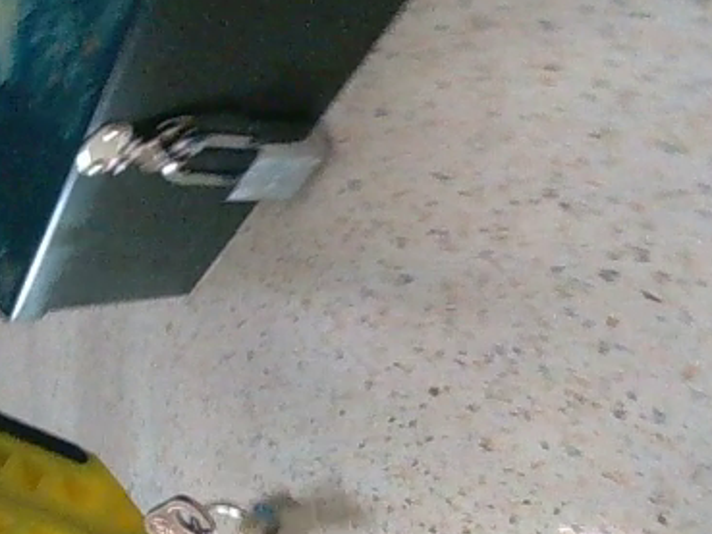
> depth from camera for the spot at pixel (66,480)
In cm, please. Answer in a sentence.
The camera is separated from the spot at pixel (66,480) by 17.9 cm.
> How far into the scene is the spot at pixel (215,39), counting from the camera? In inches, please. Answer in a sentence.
In camera coordinates, the spot at pixel (215,39) has a depth of 8.3 in.
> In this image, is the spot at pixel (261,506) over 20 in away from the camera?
no
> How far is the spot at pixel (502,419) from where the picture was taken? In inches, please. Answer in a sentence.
The spot at pixel (502,419) lies at roughly 8.7 in from the camera.
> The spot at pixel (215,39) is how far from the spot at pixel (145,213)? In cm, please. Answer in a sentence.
In the real scene, the spot at pixel (145,213) and the spot at pixel (215,39) are separated by 8.3 cm, point to point.
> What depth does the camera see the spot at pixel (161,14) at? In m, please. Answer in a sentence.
The spot at pixel (161,14) lies at roughly 0.193 m from the camera.
